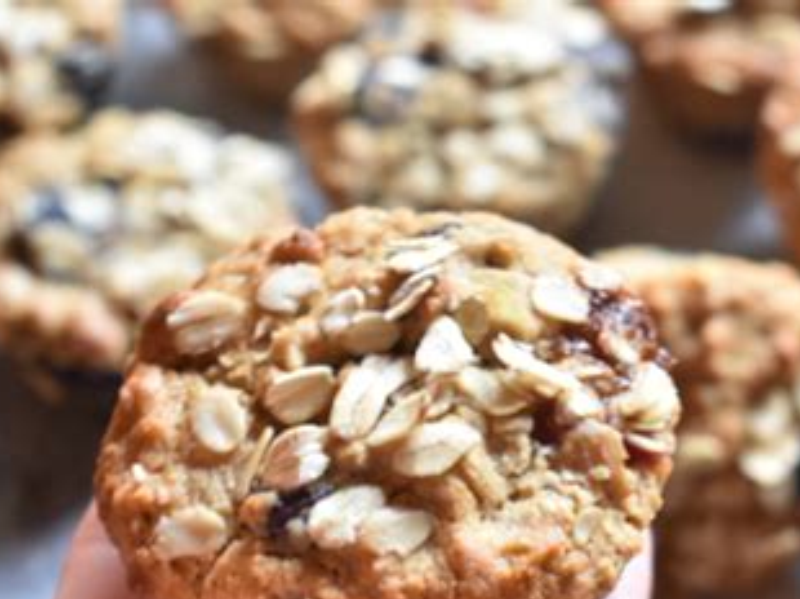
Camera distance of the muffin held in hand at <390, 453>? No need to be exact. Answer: approximately 29 cm
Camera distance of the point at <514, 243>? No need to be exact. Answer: approximately 31 cm
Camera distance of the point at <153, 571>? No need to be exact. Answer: approximately 29 cm
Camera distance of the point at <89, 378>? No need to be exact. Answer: approximately 41 cm
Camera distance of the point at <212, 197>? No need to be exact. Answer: approximately 42 cm
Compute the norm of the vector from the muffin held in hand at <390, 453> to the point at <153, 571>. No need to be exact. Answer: approximately 3 cm
